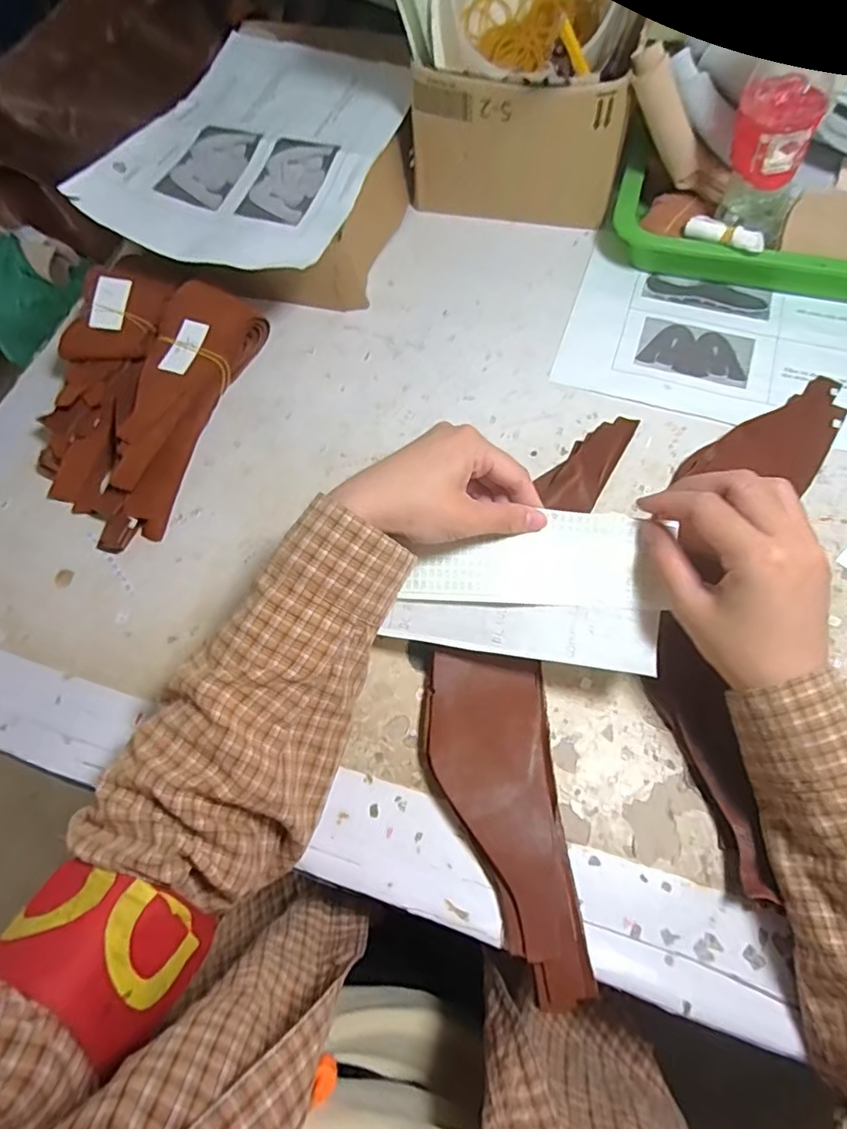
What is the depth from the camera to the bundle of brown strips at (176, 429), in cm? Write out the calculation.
Edge pixels: (229, 295), (102, 549)
Actual size across the line of sight ≈ 22.1 cm
Apparent size = sqrt((229 - 102)^2 + (549 - 295)^2) = 284 px
Focal length ≈ 570 px
Distance from the camera = focal length * actual size / apparent size = 570 * 22.1 / 284 = 44.4 cm
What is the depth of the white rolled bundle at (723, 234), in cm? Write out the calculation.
Edge pixels: (685, 225), (764, 244)
Actual size across the line of sight ≈ 6.7 cm
Apparent size = sqrt((764 - 685)^2 + (244 - 225)^2) = 81 px
Distance from the camera = focal length * actual size / apparent size = 570 * 6.7 / 81 = 47.1 cm
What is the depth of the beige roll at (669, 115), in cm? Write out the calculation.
Edge pixels: (641, 46), (690, 190)
Actual size across the line of sight ≈ 12.2 cm
Apparent size = sqrt((690 - 641)^2 + (190 - 46)^2) = 152 px
Distance from the camera = focal length * actual size / apparent size = 570 * 12.2 / 152 = 45.8 cm
